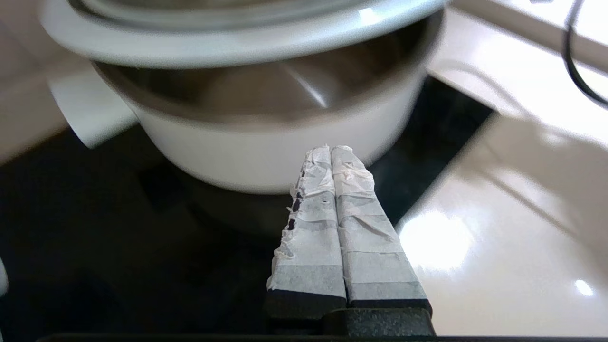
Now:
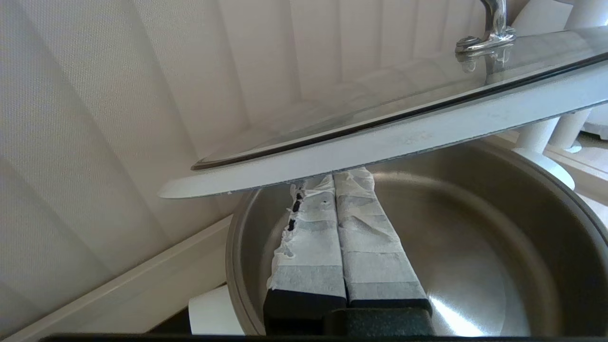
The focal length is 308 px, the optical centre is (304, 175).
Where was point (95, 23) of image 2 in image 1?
out of view
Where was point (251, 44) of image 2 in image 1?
out of view
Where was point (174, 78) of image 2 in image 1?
out of view
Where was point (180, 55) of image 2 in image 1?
out of view
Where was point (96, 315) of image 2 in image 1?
out of view
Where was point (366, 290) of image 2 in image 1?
on the gripper
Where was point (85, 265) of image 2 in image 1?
out of view
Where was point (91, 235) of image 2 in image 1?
out of view
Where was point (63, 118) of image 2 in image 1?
out of view
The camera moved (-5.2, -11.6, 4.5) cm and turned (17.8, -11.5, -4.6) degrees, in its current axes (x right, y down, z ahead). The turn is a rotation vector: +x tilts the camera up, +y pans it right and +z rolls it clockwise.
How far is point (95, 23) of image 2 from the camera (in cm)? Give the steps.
In image 1: out of view, so can't triangulate
Depth by eye ≈ 24.3 cm
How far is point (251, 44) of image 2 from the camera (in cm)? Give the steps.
In image 1: out of view, so can't triangulate
Depth by eye ≈ 32.7 cm
